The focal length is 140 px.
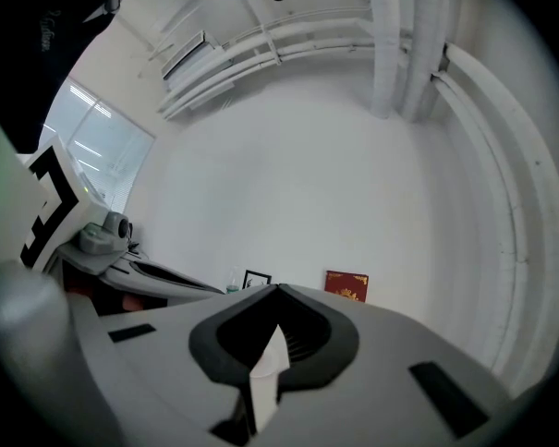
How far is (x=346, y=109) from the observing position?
0.750 metres

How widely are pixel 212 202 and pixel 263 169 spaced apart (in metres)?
0.460

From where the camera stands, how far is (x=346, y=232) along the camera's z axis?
1.955ft

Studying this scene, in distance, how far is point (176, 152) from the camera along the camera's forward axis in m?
1.573

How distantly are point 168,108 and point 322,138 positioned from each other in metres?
2.240

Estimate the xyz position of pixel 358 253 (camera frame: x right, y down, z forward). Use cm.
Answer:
(34.5, 13.3, 55.5)

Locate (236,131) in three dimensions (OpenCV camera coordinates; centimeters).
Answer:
(-39.2, -83.8, 110.5)

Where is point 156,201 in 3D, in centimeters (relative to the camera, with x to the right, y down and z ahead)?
(-154.1, -25.7, 141.2)

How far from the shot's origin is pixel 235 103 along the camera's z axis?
132.2 centimetres

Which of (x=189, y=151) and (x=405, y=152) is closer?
(x=405, y=152)

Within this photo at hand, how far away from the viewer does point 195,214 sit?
1022 millimetres

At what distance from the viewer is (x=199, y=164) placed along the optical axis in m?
1.198

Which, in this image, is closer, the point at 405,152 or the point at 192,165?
the point at 405,152

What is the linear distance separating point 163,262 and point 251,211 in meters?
1.064

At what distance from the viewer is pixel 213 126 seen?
133.5 centimetres

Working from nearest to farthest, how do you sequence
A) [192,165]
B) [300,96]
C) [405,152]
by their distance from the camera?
[405,152]
[300,96]
[192,165]

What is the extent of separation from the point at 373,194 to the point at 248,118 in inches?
49.15

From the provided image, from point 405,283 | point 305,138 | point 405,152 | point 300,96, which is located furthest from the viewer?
point 300,96

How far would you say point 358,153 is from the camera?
0.655 meters

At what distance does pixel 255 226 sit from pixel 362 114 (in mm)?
1019

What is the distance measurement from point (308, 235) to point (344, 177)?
35.2 centimetres

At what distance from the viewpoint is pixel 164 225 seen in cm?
120.4

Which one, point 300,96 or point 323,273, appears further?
point 300,96
